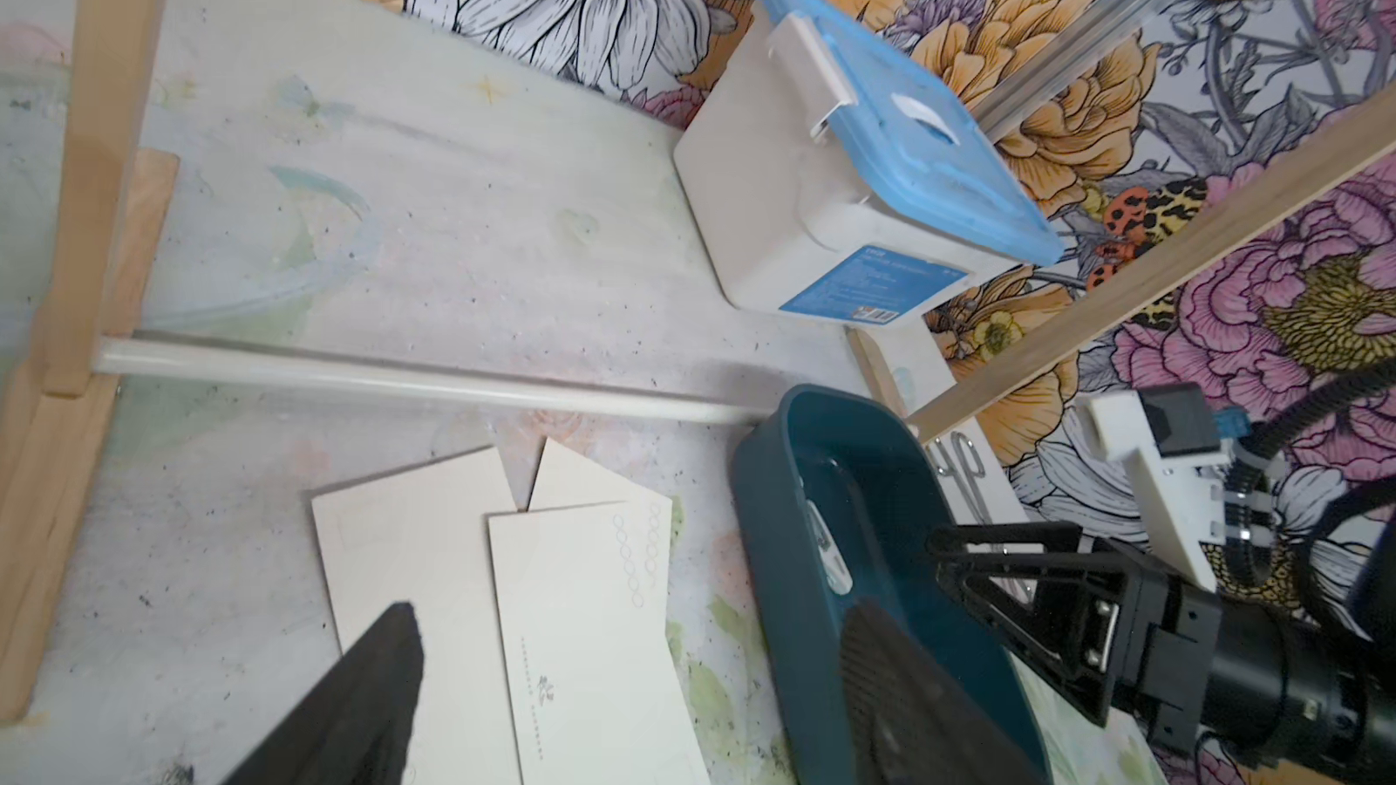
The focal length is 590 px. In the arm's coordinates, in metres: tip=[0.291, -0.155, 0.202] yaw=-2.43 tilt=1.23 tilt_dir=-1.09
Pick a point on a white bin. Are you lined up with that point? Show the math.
White bin: at (858, 200)
Where the gripper would land if it went straight down: (351, 744)
Offset right in the picture: about 0.220 m
Offset up in the picture: about 0.295 m
Picture right, in the arm's axes = (cos(yaw), sin(yaw)) = (cos(-2.43), sin(-2.43)) = (-0.757, -0.653)
Picture up, in the arm's axes = (-sin(yaw), cos(yaw)) = (0.653, -0.757)
Move = offset right * picture right + offset up * picture up = 0.220 * (-0.757, -0.653) + 0.295 * (0.653, -0.757) = (0.026, -0.367) m
New position = tip + move = (0.291, -0.155) + (0.026, -0.367) = (0.317, -0.522) m
Length of the move = sqrt(0.026^2 + (-0.367)^2) = 0.368 m
Lined up (within 0.02 m)? 0.368 >= 0.02, so no
